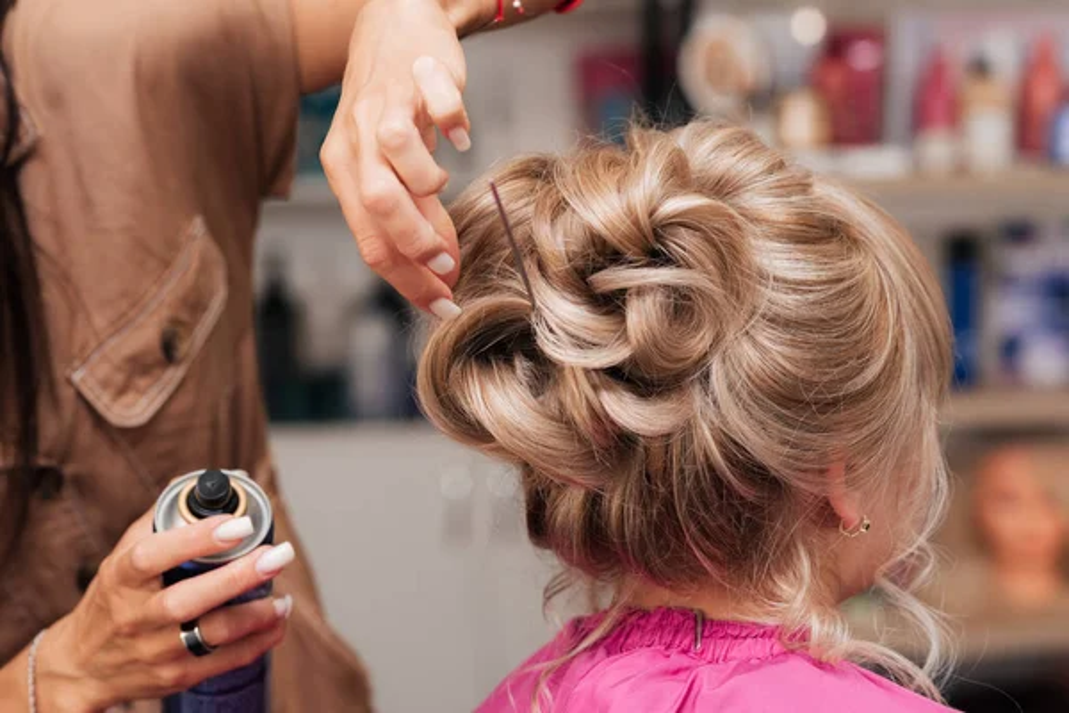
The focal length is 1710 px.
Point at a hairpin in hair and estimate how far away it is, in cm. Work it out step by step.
Location: (514, 243)
Endpoints: (490, 182), (535, 305)
Apparent span = √((535 − 490)² + (305 − 182)²) = 131 px
Actual span ≈ 5.8 cm
Depth = focal length × actual span / apparent span = 1710 × 5.8 / 131 = 75.7 cm
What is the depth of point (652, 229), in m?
0.766
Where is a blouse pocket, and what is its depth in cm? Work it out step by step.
Location: (157, 337)
Endpoints: (104, 417), (218, 246)
Apparent span = √((218 − 104)² + (417 − 246)²) = 206 px
Actual span ≈ 10.5 cm
Depth = focal length × actual span / apparent span = 1710 × 10.5 / 206 = 87.2 cm
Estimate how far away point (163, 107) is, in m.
0.873
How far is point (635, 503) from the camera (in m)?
0.781
